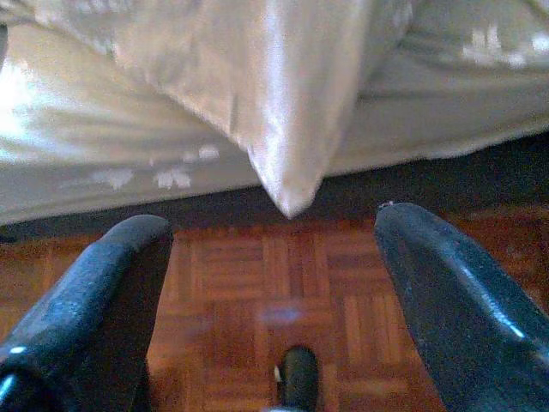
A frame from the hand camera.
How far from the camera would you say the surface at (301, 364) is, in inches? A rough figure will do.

Somewhere near 25 in.

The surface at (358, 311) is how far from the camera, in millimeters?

Looks like 665 mm.

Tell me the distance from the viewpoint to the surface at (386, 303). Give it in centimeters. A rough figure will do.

About 66 cm from the camera.

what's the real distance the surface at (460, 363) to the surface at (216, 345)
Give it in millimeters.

Somewhere around 686 mm.

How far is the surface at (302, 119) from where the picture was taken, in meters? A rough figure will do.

It's roughly 0.21 m from the lens.

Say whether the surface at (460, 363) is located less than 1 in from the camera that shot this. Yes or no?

no

